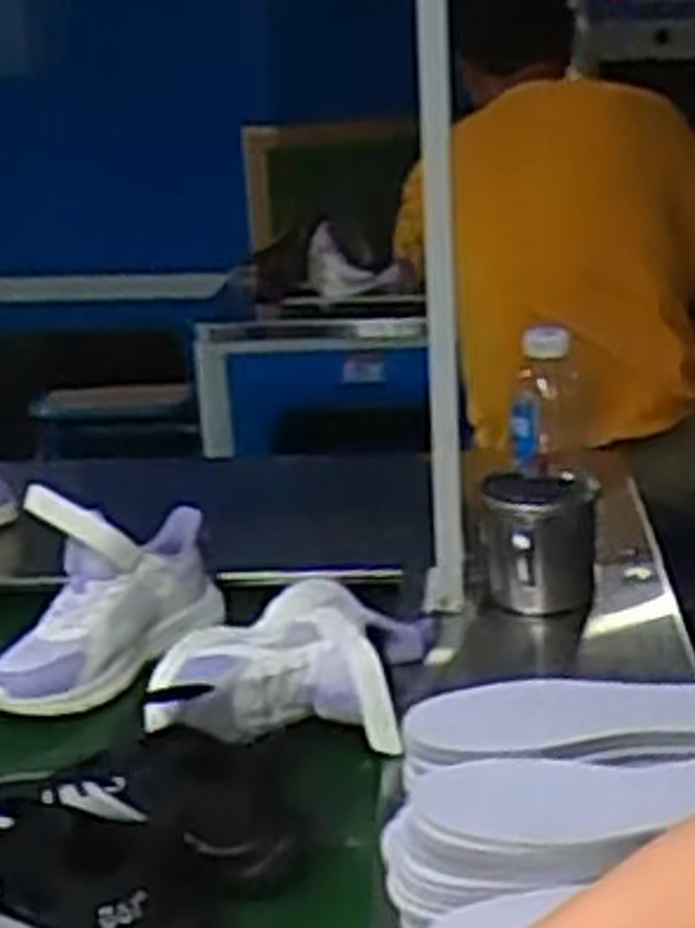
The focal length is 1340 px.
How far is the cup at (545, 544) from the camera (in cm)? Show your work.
Edges: (537, 474), (537, 617)
Physical span: about 12.6 cm
Span in pixels = 617 - 474 = 143 px
Distance = focal length * physical span / span in pixels = 1340 * 12.6 / 143 = 118.1 cm
